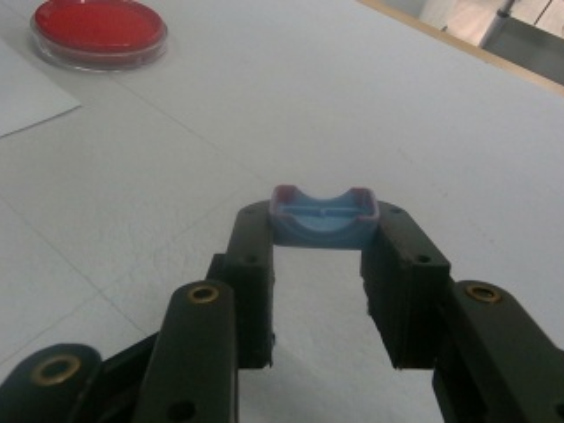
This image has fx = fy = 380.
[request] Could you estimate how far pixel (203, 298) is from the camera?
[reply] about 0.067 metres
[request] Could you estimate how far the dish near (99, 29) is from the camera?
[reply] about 0.238 metres
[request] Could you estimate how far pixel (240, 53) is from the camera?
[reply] about 0.278 metres
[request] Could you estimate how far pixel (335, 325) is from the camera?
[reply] about 0.148 metres
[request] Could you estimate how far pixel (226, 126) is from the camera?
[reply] about 0.219 metres
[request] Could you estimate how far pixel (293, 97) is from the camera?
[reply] about 0.253 metres
